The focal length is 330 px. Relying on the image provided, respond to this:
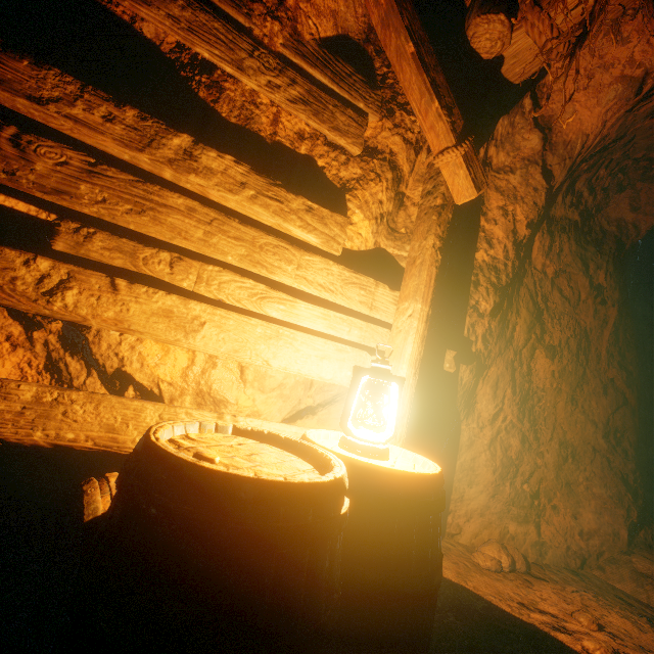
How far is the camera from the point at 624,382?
13.6 ft

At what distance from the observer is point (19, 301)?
1.35m

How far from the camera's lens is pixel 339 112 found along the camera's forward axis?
2.09 metres

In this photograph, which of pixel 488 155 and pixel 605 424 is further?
pixel 605 424

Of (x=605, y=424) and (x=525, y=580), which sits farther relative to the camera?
(x=605, y=424)

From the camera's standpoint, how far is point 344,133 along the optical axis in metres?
2.10

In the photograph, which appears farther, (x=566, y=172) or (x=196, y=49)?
(x=566, y=172)

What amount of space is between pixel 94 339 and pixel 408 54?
2.42m

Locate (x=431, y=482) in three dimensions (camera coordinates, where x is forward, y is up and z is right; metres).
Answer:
(1.19, -0.57, 0.38)

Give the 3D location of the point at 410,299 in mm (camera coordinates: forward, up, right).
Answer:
(2064, 171, 526)

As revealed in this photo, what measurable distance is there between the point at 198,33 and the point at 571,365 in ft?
15.1

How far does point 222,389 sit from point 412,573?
1489 mm

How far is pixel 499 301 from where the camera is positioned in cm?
307

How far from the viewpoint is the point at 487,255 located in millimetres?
2990

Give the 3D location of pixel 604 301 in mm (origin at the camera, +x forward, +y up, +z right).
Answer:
(4004, 307, 3397)

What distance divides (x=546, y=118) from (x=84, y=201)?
3485mm

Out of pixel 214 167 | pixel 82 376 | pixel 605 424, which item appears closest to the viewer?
pixel 214 167

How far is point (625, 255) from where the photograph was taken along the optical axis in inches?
168

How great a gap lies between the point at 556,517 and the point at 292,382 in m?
3.44

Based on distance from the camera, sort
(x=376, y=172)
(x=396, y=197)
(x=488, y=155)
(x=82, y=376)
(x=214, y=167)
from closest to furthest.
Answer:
(x=214, y=167) → (x=82, y=376) → (x=376, y=172) → (x=396, y=197) → (x=488, y=155)

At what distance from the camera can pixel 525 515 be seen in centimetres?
351

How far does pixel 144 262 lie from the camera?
5.14 feet

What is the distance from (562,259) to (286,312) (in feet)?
11.7
